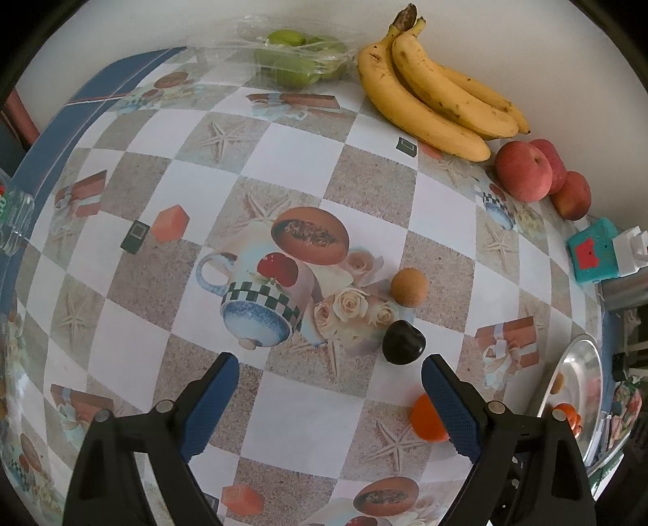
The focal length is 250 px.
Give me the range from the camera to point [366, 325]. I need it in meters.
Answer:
0.160 meters
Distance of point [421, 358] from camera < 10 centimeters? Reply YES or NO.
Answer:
NO
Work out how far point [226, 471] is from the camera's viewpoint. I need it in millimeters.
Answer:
121 millimeters
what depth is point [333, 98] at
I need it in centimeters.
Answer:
20.9 centimeters
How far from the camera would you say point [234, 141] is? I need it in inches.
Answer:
6.8 inches
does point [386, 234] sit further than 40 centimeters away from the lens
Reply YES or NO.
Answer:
NO
